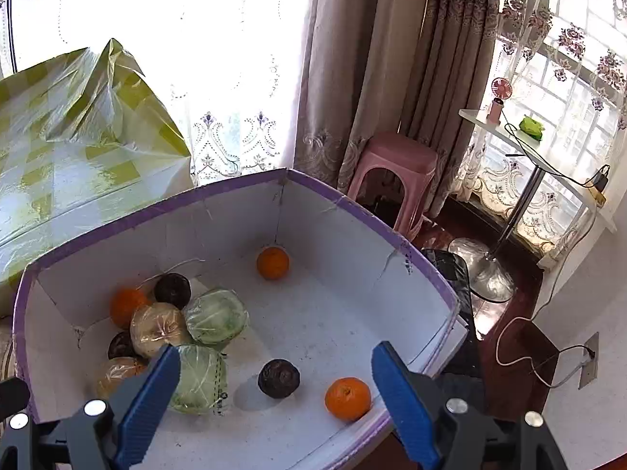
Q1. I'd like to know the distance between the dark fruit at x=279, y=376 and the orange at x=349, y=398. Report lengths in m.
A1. 0.066

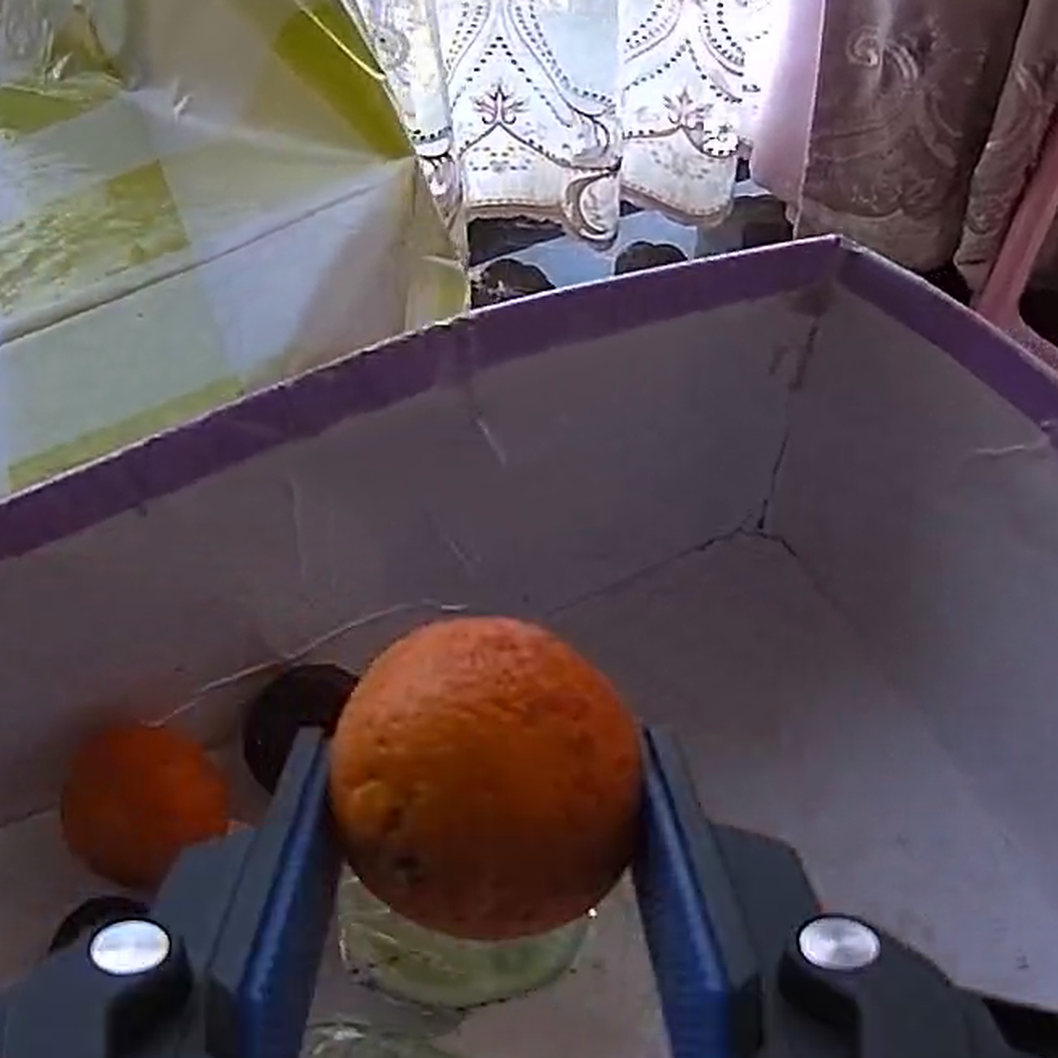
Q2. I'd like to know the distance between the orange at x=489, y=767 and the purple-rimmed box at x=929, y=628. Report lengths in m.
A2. 0.206

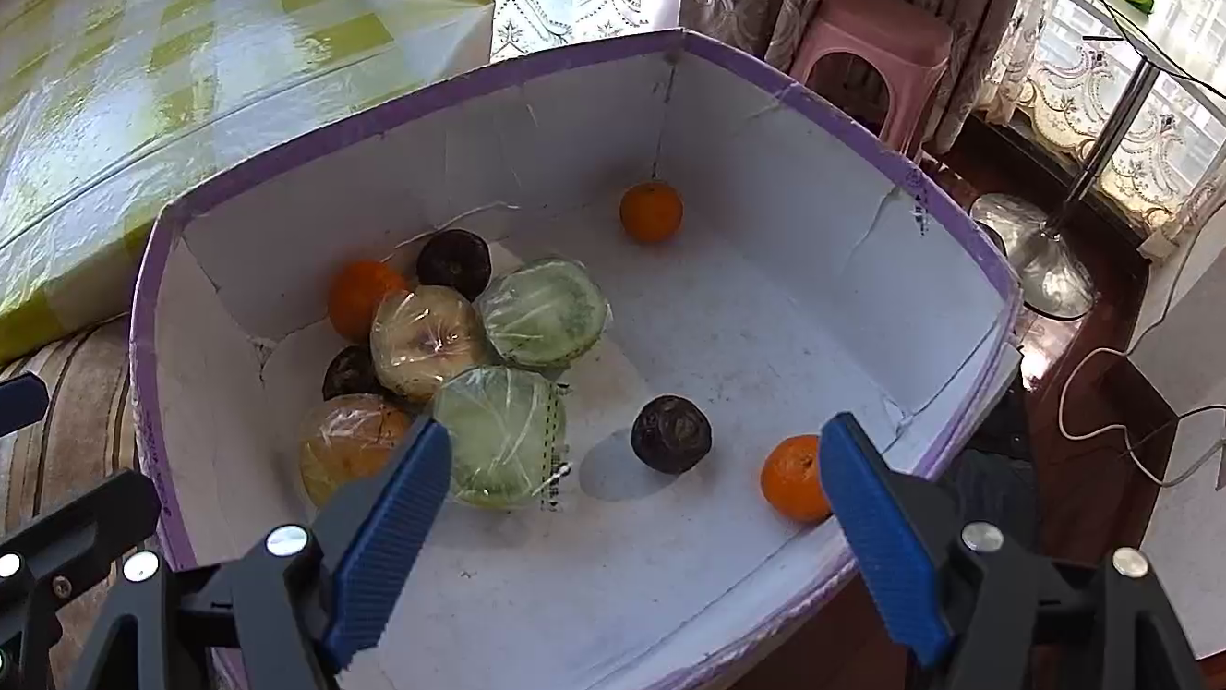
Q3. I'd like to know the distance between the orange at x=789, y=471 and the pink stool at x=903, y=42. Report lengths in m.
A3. 1.000

